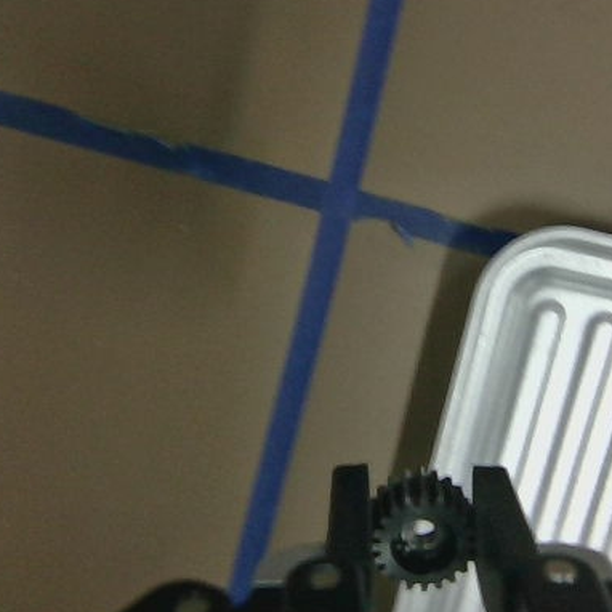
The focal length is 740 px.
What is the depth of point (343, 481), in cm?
15.1
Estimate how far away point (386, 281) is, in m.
0.232
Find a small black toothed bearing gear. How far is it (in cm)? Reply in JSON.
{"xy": [420, 510], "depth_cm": 14.9}
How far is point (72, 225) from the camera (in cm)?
22.1
